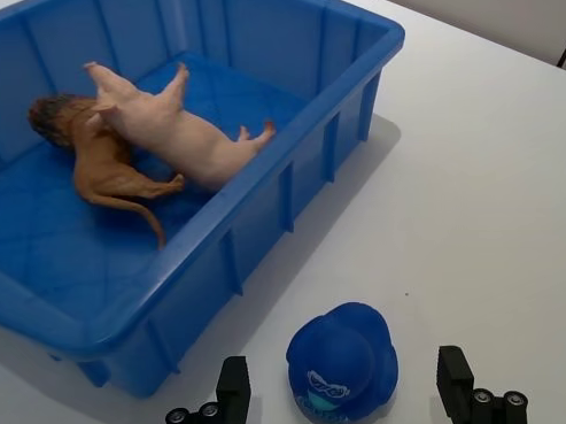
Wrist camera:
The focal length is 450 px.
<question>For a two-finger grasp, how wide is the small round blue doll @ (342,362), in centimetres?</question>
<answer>About 5 cm.</answer>
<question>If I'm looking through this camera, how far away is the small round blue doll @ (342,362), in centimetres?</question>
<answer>Approximately 17 cm.</answer>
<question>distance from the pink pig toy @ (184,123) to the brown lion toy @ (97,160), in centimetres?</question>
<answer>About 5 cm apart.</answer>
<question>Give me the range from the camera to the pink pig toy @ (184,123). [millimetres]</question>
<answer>I'd estimate 224 mm.</answer>
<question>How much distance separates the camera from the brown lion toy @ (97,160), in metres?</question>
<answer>About 0.22 m.</answer>
